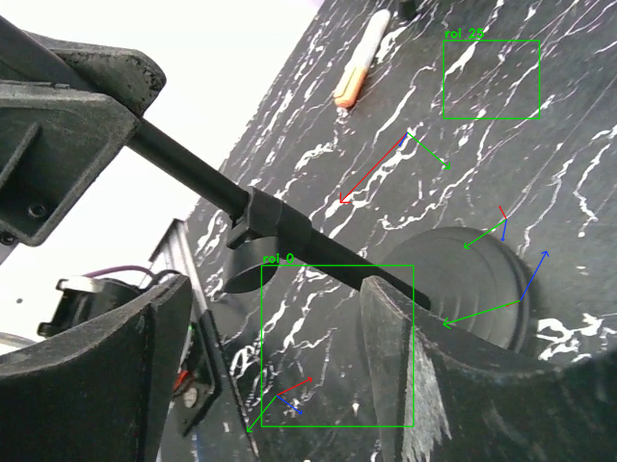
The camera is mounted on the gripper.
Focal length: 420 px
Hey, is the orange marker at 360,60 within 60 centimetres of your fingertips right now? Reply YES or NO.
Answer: YES.
